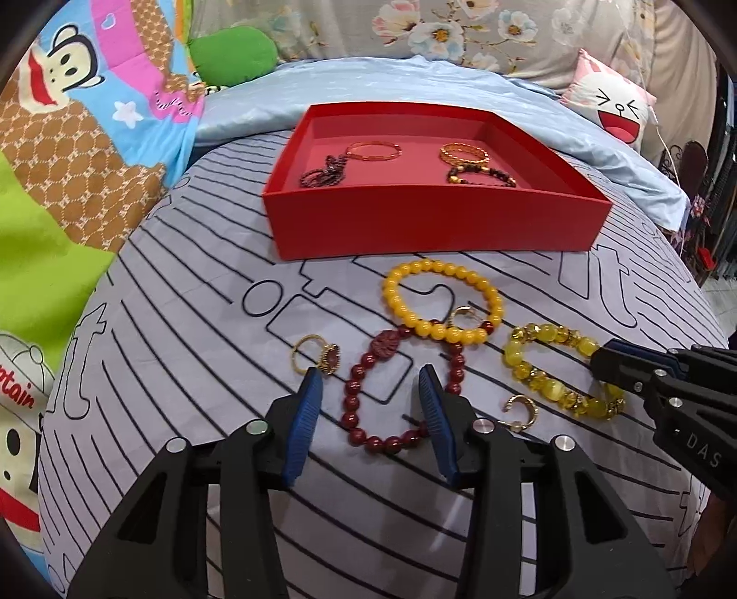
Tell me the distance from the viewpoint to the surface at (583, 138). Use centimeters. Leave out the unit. 35.5
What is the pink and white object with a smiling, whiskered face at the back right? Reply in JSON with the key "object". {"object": "cushion"}
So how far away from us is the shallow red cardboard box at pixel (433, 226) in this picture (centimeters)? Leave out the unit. 15.8
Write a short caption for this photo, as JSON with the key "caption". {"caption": "A gripper over beaded bracelets and rings on a striped cloth, with an open box of jewellery behind them"}
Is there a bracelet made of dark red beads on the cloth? Yes, there is.
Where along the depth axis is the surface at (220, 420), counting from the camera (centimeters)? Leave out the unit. 11.1
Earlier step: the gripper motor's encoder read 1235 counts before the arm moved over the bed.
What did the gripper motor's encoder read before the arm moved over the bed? The encoder read 1235 counts.
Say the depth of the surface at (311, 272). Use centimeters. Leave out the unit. 16.8
